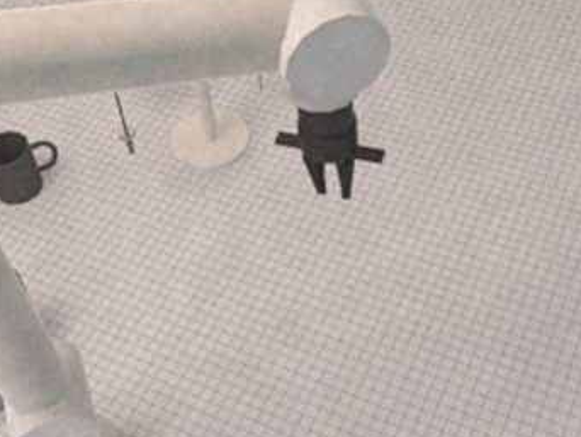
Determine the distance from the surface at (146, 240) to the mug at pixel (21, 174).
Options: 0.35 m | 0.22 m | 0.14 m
0.22 m
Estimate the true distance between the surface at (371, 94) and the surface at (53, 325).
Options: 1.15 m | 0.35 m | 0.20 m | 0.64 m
0.64 m
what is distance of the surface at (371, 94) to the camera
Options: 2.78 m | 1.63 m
1.63 m
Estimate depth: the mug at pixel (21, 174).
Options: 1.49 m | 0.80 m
1.49 m
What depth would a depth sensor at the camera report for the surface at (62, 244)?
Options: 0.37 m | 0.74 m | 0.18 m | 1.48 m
1.48 m
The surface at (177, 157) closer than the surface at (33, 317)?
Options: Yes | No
No
